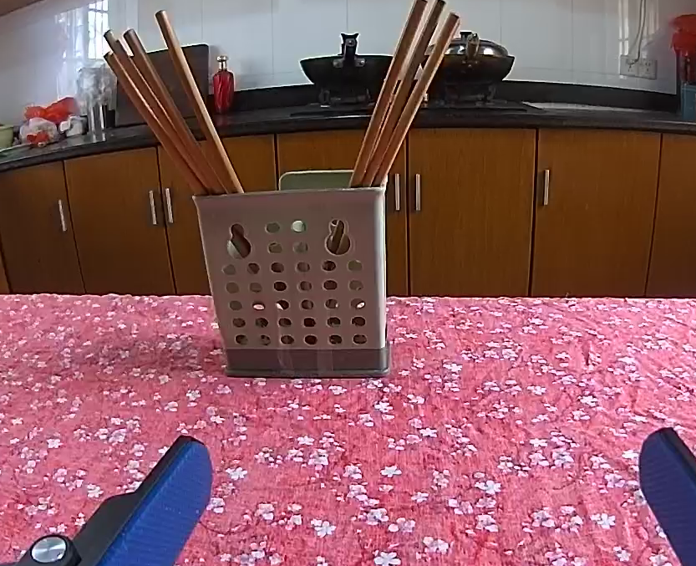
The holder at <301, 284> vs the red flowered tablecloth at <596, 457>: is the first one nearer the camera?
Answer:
no
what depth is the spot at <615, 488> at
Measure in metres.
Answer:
Depth: 0.247 m.
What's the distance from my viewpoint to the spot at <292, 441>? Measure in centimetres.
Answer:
Around 31.8 cm.
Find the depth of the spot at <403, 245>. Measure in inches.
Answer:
It's about 61.0 in away.
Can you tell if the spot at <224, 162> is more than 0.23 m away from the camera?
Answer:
yes
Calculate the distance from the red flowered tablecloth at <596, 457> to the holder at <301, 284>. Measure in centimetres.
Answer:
approx 23.0 cm
